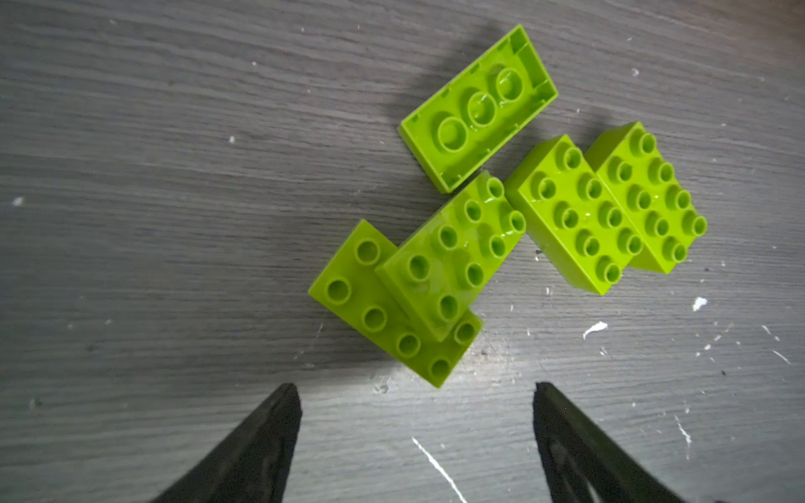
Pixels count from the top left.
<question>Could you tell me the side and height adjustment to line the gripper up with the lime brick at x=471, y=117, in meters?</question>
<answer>right: 0.025 meters and up: 0.078 meters</answer>
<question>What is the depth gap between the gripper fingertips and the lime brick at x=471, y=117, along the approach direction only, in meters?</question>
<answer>0.060 meters</answer>
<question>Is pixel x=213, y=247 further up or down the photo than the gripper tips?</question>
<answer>up</answer>
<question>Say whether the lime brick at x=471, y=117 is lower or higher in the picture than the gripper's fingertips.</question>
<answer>higher</answer>
